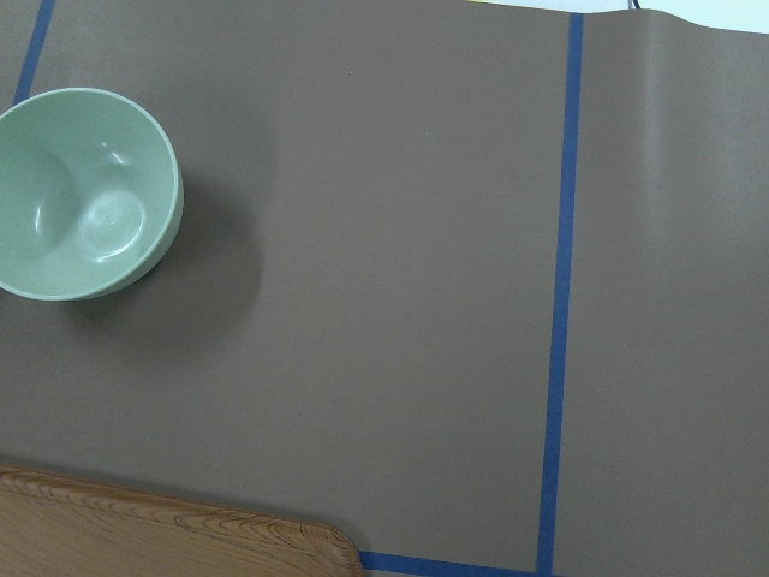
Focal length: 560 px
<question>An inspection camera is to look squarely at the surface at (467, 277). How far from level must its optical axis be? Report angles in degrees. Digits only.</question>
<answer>90</answer>
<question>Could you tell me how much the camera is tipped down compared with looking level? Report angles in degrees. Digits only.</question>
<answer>77</answer>
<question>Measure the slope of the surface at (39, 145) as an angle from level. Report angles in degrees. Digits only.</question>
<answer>58</answer>
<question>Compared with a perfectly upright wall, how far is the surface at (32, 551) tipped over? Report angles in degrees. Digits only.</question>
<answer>89</answer>
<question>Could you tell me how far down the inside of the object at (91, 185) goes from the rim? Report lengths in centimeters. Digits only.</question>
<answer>5.1</answer>
